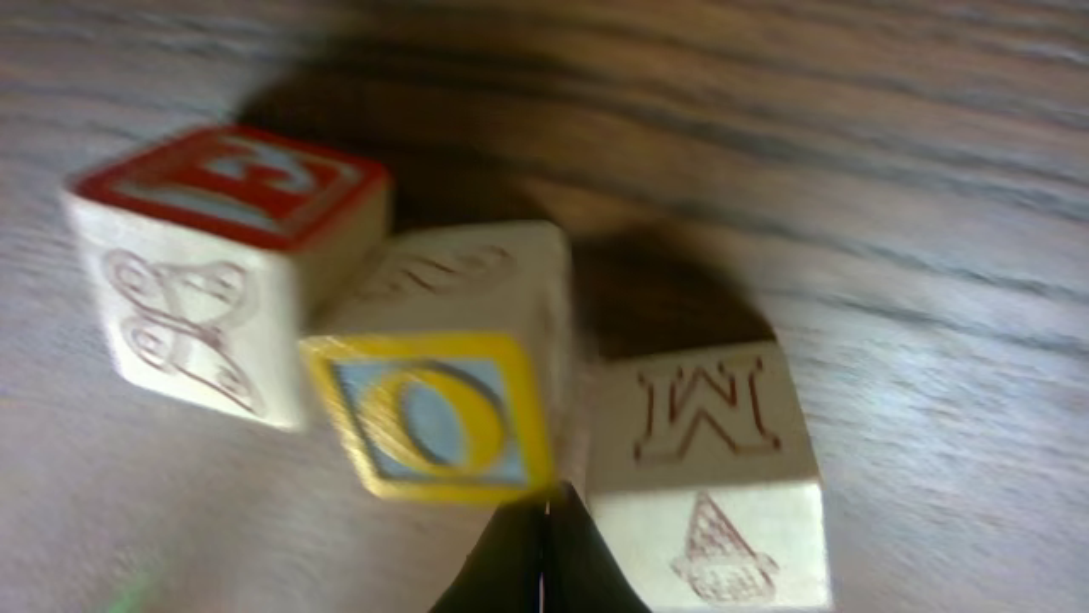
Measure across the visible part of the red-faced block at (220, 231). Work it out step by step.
Real span ≈ 4.1 cm
Opposite edges: (175, 396), (249, 130)
Span in pixels = sqrt((249 - 175)^2 + (396 - 130)^2) = 276 px
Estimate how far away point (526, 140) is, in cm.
8.1
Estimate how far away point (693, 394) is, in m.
0.09
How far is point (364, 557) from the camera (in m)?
0.15
